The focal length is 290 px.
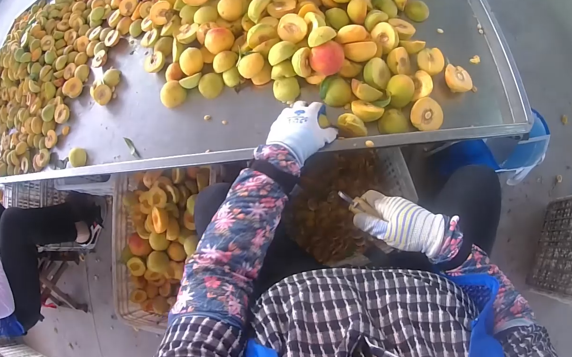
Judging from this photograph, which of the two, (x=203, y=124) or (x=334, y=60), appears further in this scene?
(x=203, y=124)

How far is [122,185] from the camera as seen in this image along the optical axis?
2.611ft

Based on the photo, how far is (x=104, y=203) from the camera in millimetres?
1054

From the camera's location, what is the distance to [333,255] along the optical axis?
870 mm

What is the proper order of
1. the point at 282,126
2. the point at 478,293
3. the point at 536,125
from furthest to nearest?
1. the point at 536,125
2. the point at 282,126
3. the point at 478,293

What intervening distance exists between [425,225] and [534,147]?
62.6 centimetres

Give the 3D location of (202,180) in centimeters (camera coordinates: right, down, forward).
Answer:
(-23.1, 0.7, 78.3)

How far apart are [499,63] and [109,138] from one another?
99.5cm

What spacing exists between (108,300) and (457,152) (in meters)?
1.43

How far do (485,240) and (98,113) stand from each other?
3.183 ft

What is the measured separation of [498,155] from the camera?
2.455 feet

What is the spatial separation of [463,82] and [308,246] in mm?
640

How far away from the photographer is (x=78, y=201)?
1.08 meters

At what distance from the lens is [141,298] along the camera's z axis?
2.624 ft

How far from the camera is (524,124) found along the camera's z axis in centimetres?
43.9

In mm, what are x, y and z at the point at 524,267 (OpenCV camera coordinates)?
(864, 348, 753)

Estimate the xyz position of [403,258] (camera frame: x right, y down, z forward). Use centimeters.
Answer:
(21.7, 15.3, 49.7)

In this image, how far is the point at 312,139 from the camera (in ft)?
1.49

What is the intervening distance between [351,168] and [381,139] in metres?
0.42

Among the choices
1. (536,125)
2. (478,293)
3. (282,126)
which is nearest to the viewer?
(478,293)

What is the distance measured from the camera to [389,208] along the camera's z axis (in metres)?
0.39

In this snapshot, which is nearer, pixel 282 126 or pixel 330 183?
pixel 282 126

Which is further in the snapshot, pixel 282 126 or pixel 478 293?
pixel 282 126
